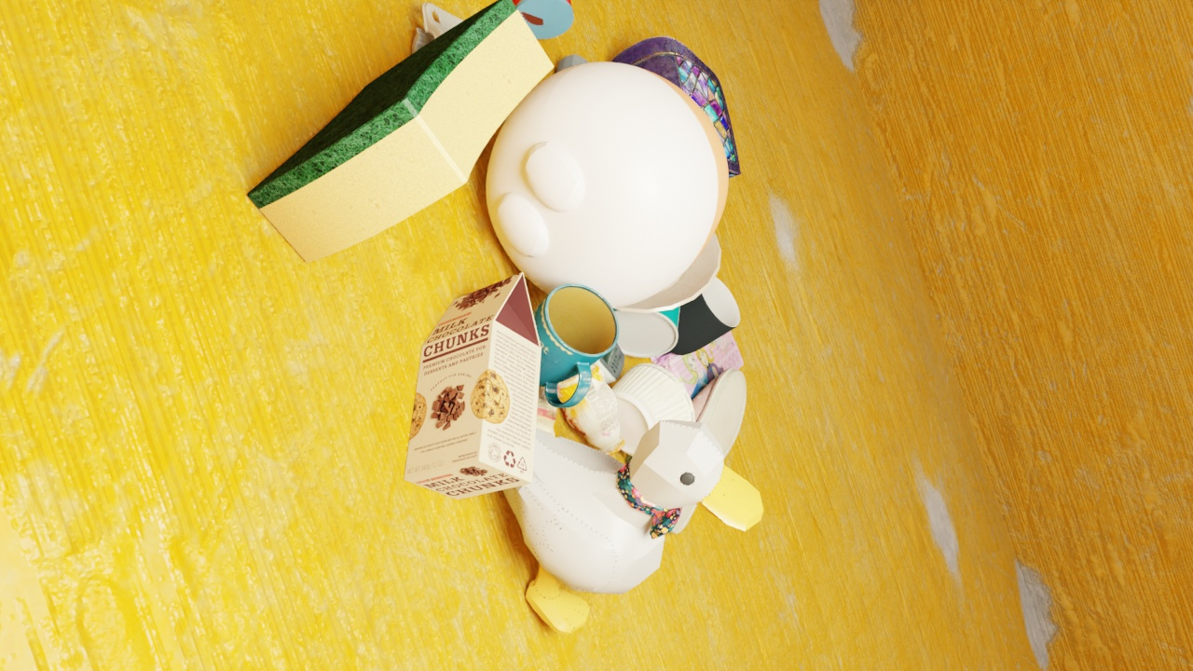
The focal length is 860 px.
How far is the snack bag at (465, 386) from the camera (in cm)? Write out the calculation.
Edges: (487, 286), (467, 497)
Actual size ≈ 20.4 cm
Apparent size = √((487 - 467)² + (497 - 286)²) = 212 px
Distance = focal length · actual size / apparent size = 860 · 20.4 / 212 = 82.8 cm
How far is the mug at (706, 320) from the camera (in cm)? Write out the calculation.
Edges: (671, 352), (734, 297)
Actual size ≈ 11.8 cm
Apparent size = √((734 - 671)² + (352 - 297)²) = 84 px
Distance = focal length · actual size / apparent size = 860 · 11.8 / 84 = 120.8 cm
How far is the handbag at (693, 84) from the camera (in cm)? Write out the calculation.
Edges: (618, 54), (740, 174)
Actual size ≈ 26.0 cm
Apparent size = √((740 - 618)² + (174 - 54)²) = 171 px
Distance = focal length · actual size / apparent size = 860 · 26.0 / 171 = 130.8 cm
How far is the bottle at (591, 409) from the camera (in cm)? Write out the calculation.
Edges: (575, 376), (608, 453)
Actual size ≈ 9.7 cm
Apparent size = √((608 - 575)² + (453 - 376)²) = 84 px
Distance = focal length · actual size / apparent size = 860 · 9.7 / 84 = 99.3 cm
